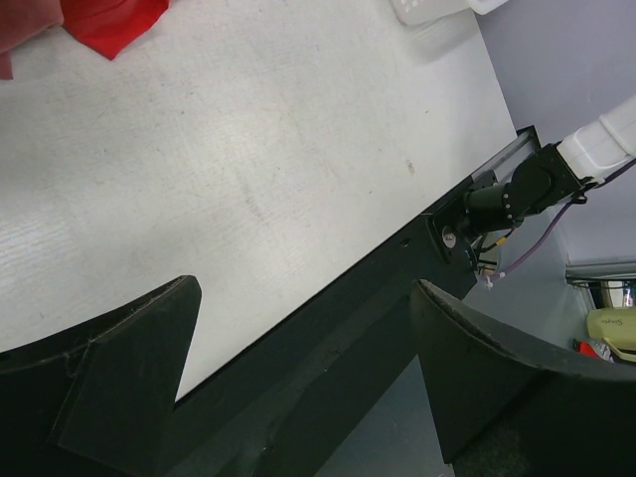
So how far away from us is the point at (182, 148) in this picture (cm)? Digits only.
31.1
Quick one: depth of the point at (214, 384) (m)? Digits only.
0.304
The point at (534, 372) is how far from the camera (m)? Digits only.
0.065
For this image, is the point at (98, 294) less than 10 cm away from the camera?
no
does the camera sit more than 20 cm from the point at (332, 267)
yes
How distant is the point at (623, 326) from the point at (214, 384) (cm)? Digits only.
78.8
